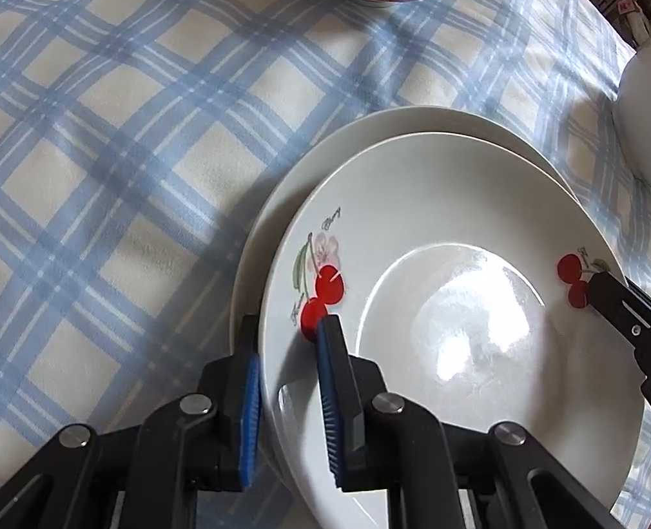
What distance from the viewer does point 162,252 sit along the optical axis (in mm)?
136

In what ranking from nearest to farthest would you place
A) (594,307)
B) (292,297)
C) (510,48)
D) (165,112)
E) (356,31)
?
(292,297) < (165,112) < (594,307) < (356,31) < (510,48)

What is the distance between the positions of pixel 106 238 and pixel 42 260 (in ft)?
0.090

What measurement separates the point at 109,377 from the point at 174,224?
0.202ft

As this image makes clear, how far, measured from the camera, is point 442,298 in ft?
0.534

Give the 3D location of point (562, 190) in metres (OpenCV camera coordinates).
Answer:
(0.118, -0.033, 0.169)

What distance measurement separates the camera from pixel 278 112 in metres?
0.161

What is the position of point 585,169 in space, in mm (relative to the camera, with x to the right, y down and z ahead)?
(174, -58, 217)

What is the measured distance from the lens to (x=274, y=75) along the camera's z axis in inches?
6.50

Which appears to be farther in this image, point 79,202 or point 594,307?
point 594,307

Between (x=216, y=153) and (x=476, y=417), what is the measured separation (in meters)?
0.152

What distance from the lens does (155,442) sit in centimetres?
6.7

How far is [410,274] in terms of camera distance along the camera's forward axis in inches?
6.27

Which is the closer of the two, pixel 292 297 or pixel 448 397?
pixel 292 297

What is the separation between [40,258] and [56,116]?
0.202 feet

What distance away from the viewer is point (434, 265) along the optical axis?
0.164m

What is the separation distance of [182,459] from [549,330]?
176mm

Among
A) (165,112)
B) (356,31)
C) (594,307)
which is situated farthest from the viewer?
(356,31)

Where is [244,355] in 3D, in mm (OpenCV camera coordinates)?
(-21, 24, 101)

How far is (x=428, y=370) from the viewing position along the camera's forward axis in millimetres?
152

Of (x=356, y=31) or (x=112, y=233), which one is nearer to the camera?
(x=112, y=233)

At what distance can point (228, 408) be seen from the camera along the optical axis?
0.081m

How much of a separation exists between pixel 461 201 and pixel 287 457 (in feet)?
0.410
